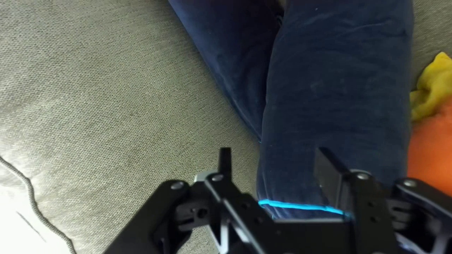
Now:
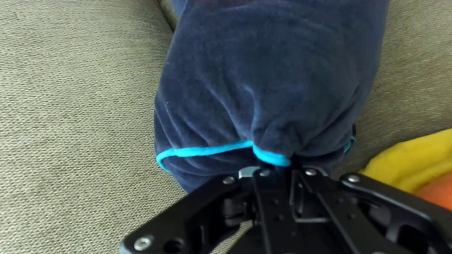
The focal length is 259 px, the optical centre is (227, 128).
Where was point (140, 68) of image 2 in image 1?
[170, 67]
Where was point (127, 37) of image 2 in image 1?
[156, 40]
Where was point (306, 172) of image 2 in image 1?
on the gripper
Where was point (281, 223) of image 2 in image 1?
on the gripper
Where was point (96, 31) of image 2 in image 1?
[134, 42]
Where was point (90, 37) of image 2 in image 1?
[132, 49]
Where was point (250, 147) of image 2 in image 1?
moved
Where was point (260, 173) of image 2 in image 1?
on the gripper
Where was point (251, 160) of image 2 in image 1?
moved
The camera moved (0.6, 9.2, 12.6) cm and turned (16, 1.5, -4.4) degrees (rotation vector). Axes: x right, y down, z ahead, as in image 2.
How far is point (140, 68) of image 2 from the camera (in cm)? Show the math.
In image 1: (170, 67)
Lens distortion: small
Without the rotation = (170, 67) rotated by (-16, -1.5, 4.4) degrees = (167, 136)
Parallax in y = 136 - 68 = 68 px
Pixels from centre = 136 - 128 = 8 px
Depth = (focal length * move down - pixels from centre * move ahead) / parallax = (259 * 9.2 - 8 * 12.6) / 68 = (2382.8 - 100.8) / 68 = 2282 / 68 = 33.6 cm
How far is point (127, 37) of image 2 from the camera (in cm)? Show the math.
In image 1: (156, 40)
Lens distortion: small
Without the rotation = (156, 40) rotated by (-16, -1.5, 4.4) degrees = (157, 110)
Parallax in y = 110 - 37 = 73 px
Pixels from centre = 110 - 128 = -18 px
Depth = (focal length * move down - pixels from centre * move ahead) / parallax = (259 * 9.2 - (-18) * 12.6) / 73 = (2382.8 - (-226.8)) / 73 = 2609.6 / 73 = 35.7 cm
